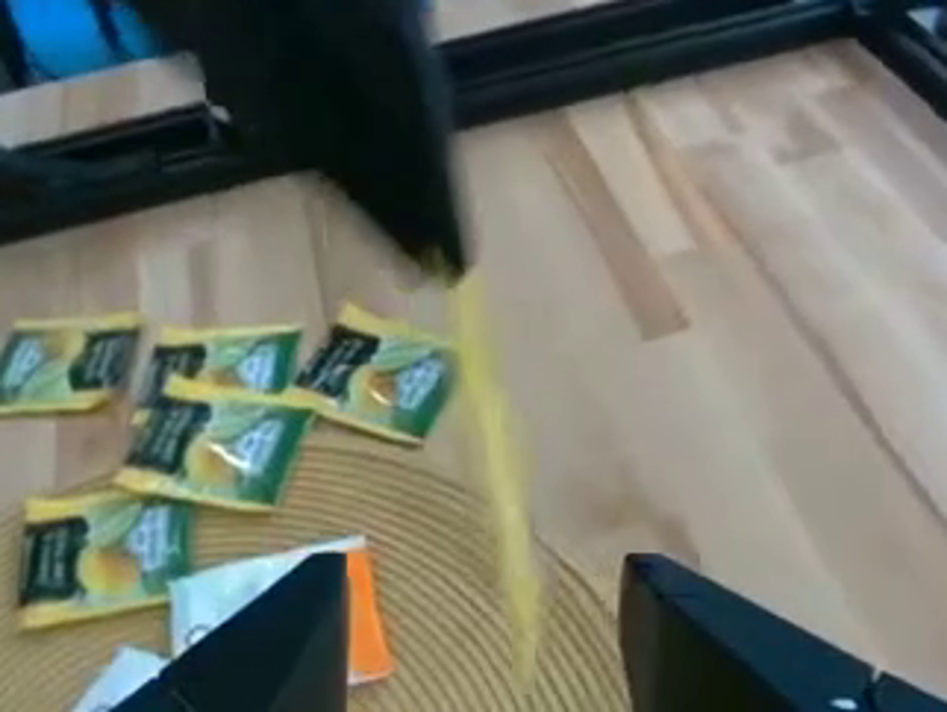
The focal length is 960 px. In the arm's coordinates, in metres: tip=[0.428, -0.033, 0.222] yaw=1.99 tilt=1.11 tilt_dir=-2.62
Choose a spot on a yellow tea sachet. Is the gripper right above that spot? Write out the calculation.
Yellow tea sachet: pixel (107, 539)
Spot straight below the gripper: below the picture
Offset right in the picture ≈ -0.182 m
Offset up in the picture ≈ 0.179 m
Picture right, in the arm's axes = (cos(yaw), sin(yaw)) = (cos(1.99), sin(1.99)) = (-0.407, 0.913)
Picture up, in the arm's axes = (-sin(yaw), cos(yaw)) = (-0.913, -0.407)
Move = offset right * picture right + offset up * picture up = -0.182 * (-0.407, 0.913) + 0.179 * (-0.913, -0.407) = (-0.089, -0.239) m
Target = tip + move = (0.428, -0.033) + (-0.089, -0.239) = (0.339, -0.272) m
Length of the move = sqrt((-0.089)^2 + (-0.239)^2) = 0.255 m
Lined up (within 0.02 m)? 0.255 >= 0.02, so no
